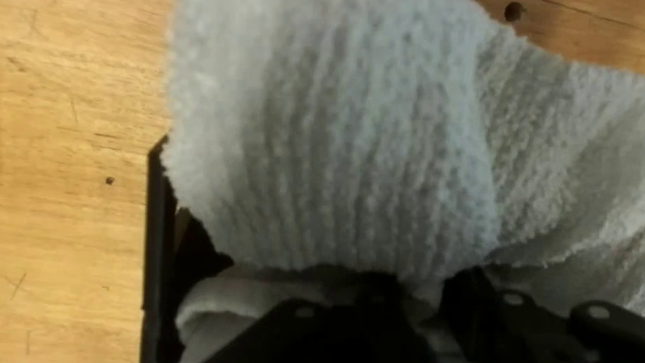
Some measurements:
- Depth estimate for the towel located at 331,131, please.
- about 119 mm
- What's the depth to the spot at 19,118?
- about 254 mm
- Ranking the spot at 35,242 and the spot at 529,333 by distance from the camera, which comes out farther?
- the spot at 35,242
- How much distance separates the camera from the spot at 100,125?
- about 258 mm
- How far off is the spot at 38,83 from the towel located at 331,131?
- about 195 mm
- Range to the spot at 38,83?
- about 250 mm
